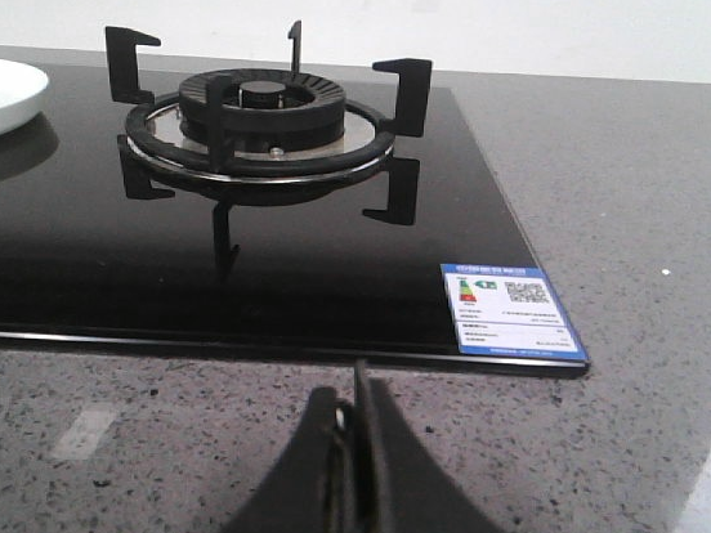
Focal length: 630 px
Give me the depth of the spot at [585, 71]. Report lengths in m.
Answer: 0.682 m
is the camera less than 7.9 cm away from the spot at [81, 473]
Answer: no
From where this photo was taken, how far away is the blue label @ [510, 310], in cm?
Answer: 25.7 cm
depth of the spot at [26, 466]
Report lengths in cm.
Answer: 18.1 cm
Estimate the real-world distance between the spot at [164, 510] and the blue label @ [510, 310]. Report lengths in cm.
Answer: 15.0 cm
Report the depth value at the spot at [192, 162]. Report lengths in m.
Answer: 0.356 m
